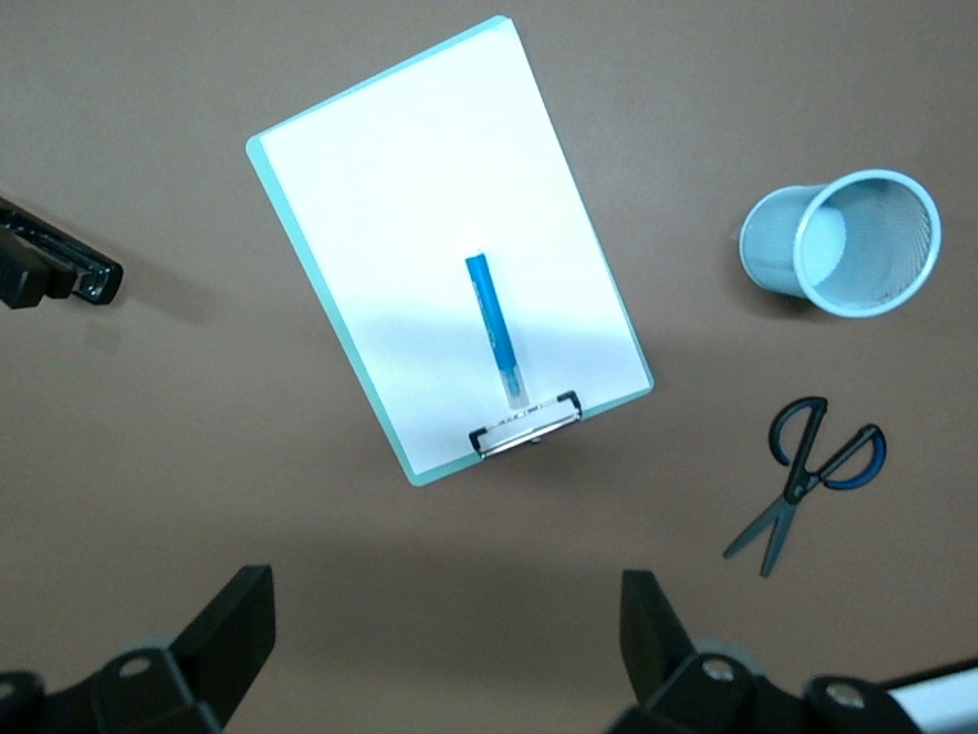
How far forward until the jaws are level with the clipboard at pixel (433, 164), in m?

0.313 metres.

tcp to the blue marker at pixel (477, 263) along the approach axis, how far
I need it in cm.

30.5 centimetres.

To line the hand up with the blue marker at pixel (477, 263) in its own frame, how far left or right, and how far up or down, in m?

Right by 0.002 metres and up by 0.106 metres.

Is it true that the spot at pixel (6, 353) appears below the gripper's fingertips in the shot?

No.

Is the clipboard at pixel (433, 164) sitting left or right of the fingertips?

Left.

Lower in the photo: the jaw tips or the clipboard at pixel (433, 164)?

The jaw tips.

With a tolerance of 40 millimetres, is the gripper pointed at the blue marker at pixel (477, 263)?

No.

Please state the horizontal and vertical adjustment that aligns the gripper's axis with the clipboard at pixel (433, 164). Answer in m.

Left by 0.032 metres and up by 0.182 metres.

